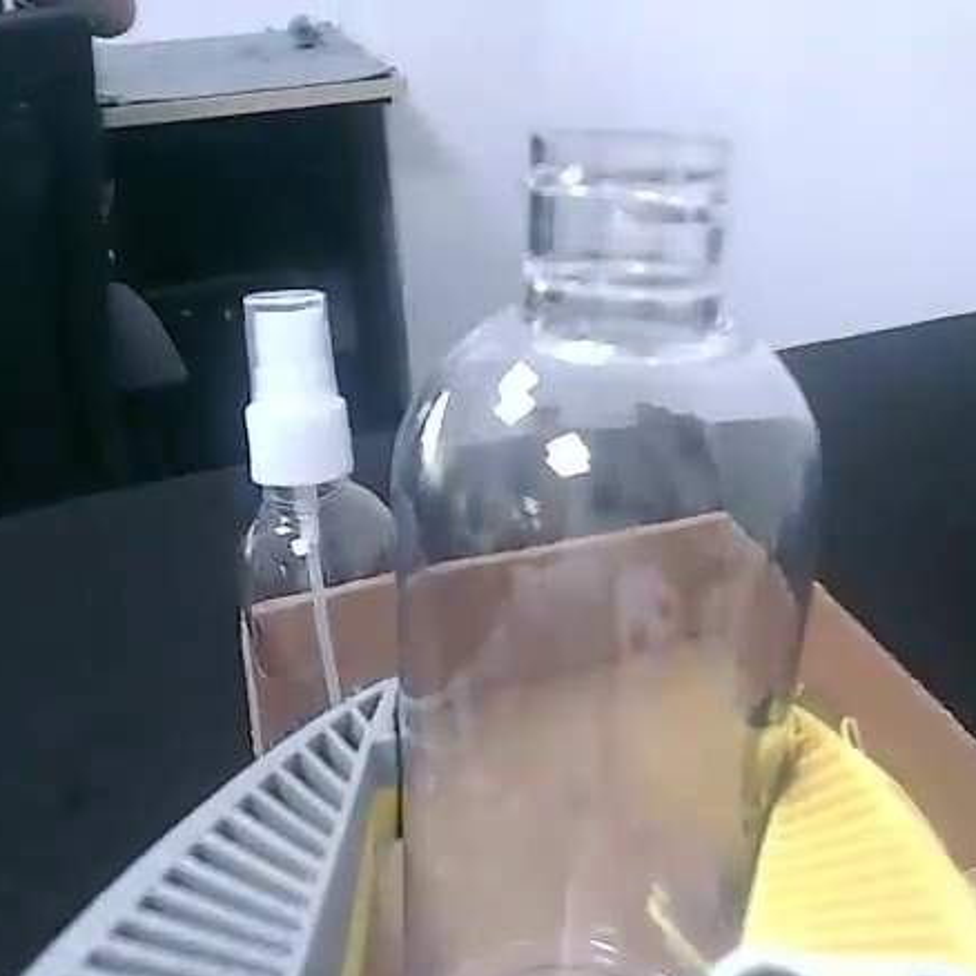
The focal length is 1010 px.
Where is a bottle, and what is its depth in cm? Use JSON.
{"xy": [607, 480], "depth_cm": 8.6}
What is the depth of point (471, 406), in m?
0.094
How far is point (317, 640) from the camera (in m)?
0.250
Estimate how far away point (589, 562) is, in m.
0.087
